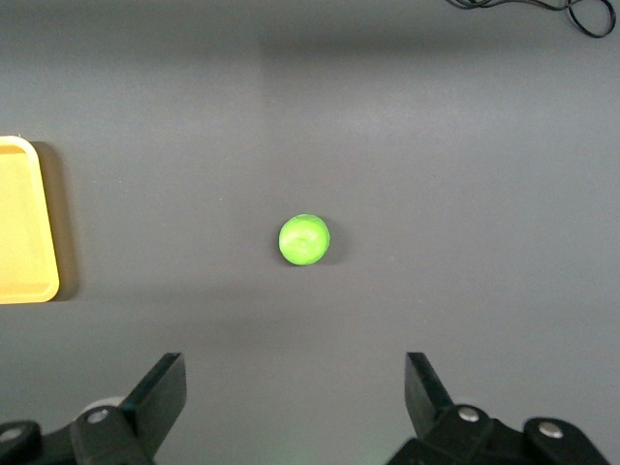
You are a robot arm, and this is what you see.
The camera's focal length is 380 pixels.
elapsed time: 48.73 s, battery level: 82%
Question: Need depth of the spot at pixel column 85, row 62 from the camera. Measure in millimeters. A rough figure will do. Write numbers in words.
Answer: five hundred seventy-three millimetres

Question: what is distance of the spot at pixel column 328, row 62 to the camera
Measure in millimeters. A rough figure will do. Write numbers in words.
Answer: five hundred sixty-five millimetres

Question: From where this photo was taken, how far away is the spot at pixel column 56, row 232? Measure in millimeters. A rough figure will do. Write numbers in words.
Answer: six hundred eighteen millimetres

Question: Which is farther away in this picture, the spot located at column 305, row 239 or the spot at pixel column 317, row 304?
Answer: the spot at pixel column 317, row 304

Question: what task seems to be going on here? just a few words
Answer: probably picking up an object

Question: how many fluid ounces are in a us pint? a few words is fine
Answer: 16 fluid ounces

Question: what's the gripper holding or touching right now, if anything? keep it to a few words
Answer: nothing

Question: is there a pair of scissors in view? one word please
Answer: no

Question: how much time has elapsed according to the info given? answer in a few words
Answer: 48.73 s

